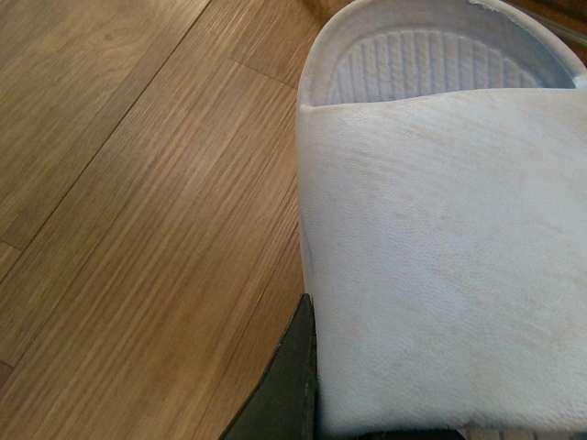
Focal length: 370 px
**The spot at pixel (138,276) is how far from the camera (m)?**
~0.217m

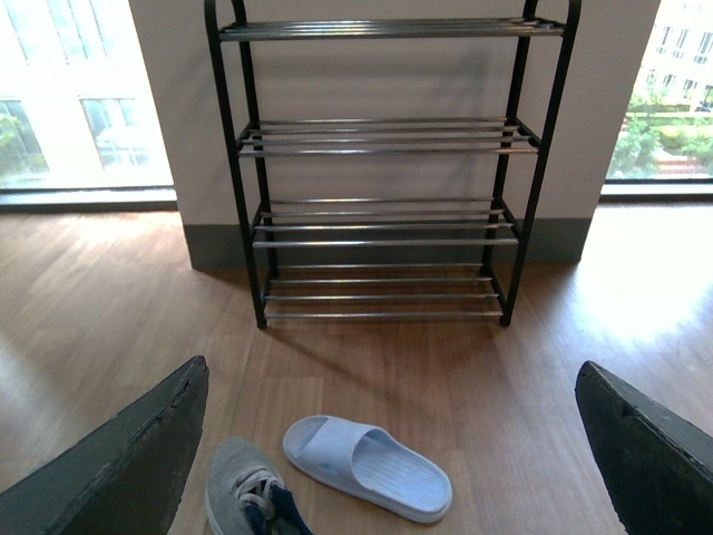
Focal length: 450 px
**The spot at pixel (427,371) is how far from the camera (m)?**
~0.789m

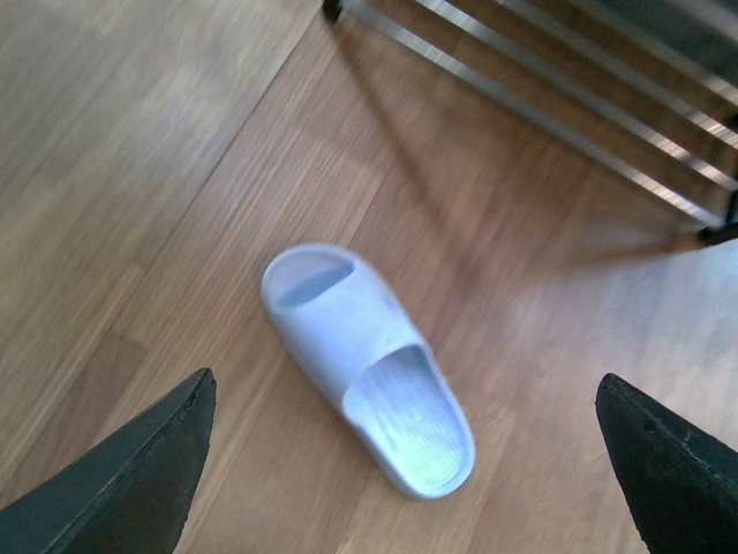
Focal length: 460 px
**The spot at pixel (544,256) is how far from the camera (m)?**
~0.469m

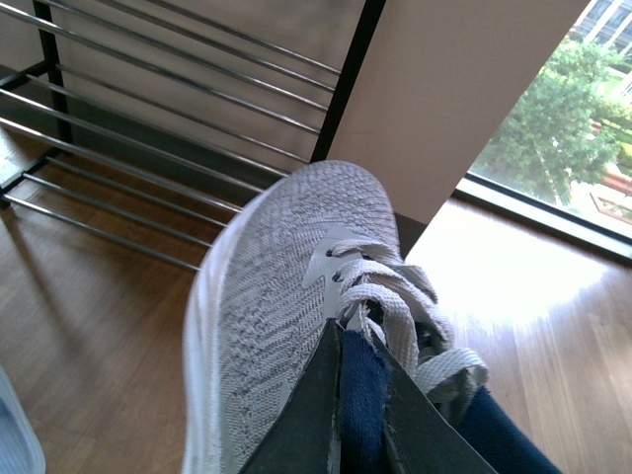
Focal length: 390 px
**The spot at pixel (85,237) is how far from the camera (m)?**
~0.671m

